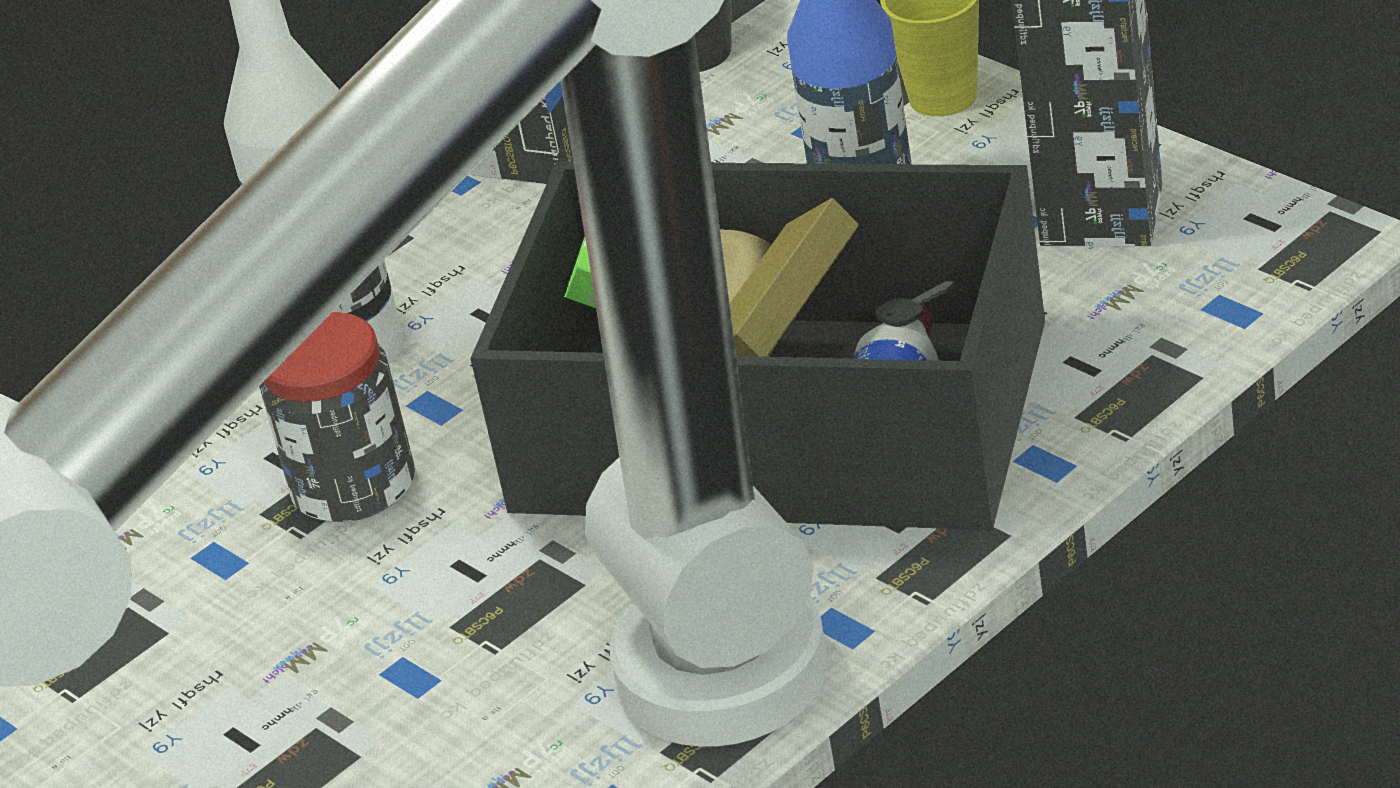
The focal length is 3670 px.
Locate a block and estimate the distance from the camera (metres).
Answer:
[788,277], 2.190 metres

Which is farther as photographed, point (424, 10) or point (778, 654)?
point (778, 654)

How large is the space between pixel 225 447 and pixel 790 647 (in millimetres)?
462

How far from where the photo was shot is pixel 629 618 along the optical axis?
2085 mm

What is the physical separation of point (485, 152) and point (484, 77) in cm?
3.8

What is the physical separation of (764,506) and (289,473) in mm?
369

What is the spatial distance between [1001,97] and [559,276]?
15.08 inches

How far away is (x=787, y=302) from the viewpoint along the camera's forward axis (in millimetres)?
2184

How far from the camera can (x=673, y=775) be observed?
2.03 metres

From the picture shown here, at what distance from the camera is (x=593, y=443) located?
2180mm

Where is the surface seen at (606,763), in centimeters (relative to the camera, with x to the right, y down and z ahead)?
(-5.2, 20.6, 204.6)

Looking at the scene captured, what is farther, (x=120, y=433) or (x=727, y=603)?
(x=727, y=603)

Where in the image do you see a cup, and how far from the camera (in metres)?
(937,52), 2.456 metres

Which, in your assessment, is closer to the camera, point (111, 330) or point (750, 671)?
point (111, 330)

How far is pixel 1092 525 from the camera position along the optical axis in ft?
7.07

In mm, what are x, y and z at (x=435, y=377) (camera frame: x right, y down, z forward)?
(-169, -11, 2351)

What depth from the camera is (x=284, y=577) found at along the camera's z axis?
2216 mm

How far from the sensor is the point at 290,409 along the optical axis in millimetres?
2194

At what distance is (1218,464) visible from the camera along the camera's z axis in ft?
10.59
